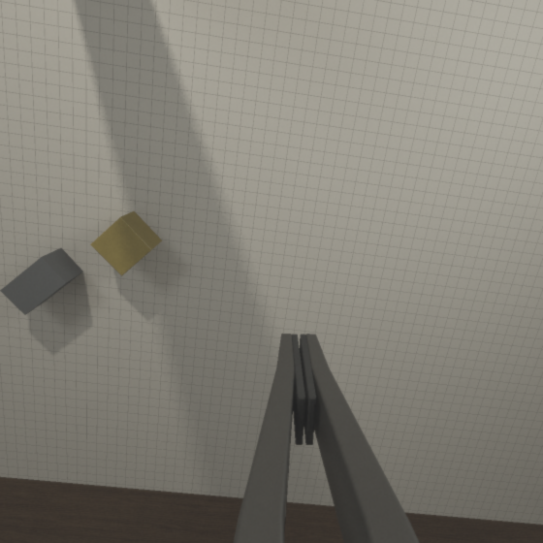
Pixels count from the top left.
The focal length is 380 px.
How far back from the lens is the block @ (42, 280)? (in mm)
420
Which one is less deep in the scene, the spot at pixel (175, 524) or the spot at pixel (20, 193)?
spot at pixel (20, 193)
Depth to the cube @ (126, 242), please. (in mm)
407
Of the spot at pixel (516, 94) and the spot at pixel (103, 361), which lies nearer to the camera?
spot at pixel (516, 94)
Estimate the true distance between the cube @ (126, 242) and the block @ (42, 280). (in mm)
106
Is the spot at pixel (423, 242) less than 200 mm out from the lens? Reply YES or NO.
NO.
